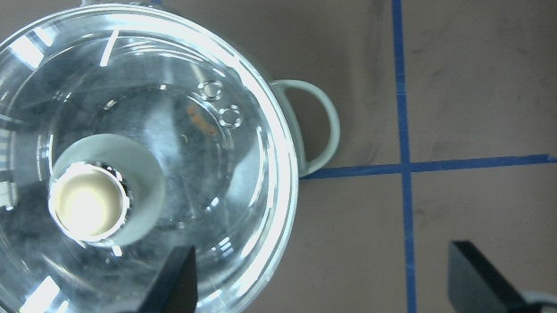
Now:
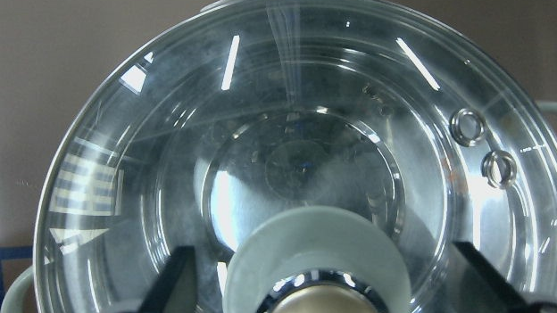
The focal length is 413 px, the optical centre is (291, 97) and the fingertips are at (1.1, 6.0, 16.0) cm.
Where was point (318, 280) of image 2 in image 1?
[98, 166]
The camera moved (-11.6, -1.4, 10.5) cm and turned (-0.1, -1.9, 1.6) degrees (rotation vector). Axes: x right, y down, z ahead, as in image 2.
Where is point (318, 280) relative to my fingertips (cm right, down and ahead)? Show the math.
Same point in image 1: (98, 166)
Lens distortion: small
Corrected for the turn = (98, 166) rotated by (0.1, 1.9, -1.6) degrees = (116, 169)
Disparity in x = 116 - 318 = -202 px
Pixels from centre = 116 - 291 = -175 px
Depth = (focal length * move right - pixels from centre * move ahead) / disparity = (413 * (-11.6) - (-175) * 10.5) / (-202) = (-4790.8 - (-1837.5)) / (-202) = -2953.3 / (-202) = 14.6 cm
Right of the camera = (x - centre x) * depth / focal length = (318 - 291) * 14.6 / 413 = 1.0 cm
Down from the camera = (y - centre y) * depth / focal length = (280 - 97) * 14.6 / 413 = 6.5 cm
From the fingertips = (right, down, depth) - fingertips = (1.0, 6.5, 14.6) - (1.1, 6.0, 16.0) = (-0.1, 0.5, -1.4) cm
If I closed now, would that point be between the fingertips? yes
